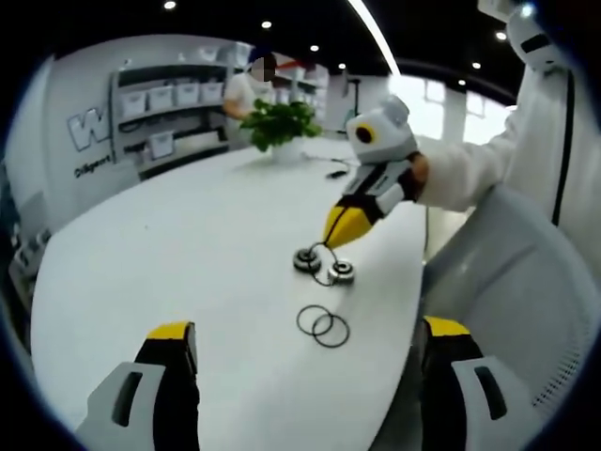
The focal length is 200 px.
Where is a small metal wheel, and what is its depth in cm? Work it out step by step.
Position in the image: (307, 262)
Edges: (293, 261), (320, 261)
Size in pixels = 320 - 293 = 27 px
Physical size ~ 4.0 cm
Depth = focal length * physical size / size in pixels = 200 * 4.0 / 27 = 29.6 cm
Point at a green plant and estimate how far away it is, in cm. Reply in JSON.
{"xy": [280, 122], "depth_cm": 72.6}
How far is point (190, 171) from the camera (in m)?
0.838
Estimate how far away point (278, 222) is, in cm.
42.2
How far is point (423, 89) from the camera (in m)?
3.399
